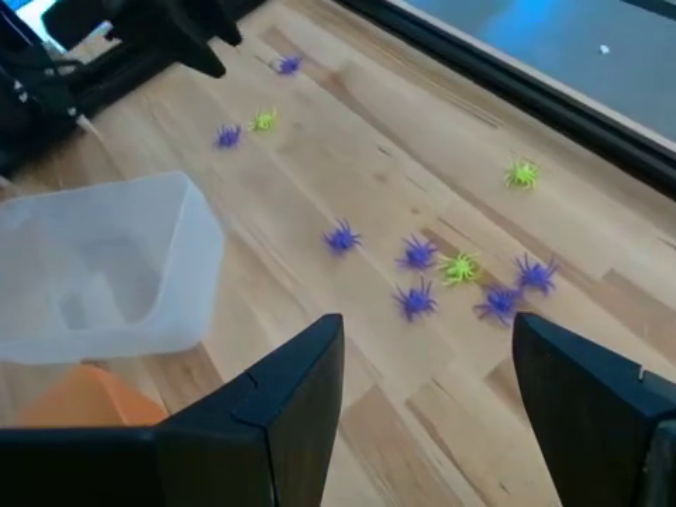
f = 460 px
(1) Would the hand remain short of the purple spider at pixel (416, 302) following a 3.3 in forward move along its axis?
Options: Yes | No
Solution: Yes
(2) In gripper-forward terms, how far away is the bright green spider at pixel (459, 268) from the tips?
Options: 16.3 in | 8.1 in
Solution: 8.1 in
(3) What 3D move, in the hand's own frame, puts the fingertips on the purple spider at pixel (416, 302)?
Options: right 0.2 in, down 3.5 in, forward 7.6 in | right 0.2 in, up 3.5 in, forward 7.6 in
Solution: right 0.2 in, down 3.5 in, forward 7.6 in
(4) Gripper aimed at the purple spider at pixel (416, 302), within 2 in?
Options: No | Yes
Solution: No
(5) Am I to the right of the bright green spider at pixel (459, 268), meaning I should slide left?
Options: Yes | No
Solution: No
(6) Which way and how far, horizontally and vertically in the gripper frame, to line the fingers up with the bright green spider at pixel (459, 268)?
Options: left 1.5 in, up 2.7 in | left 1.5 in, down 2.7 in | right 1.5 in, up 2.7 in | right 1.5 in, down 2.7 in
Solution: right 1.5 in, down 2.7 in
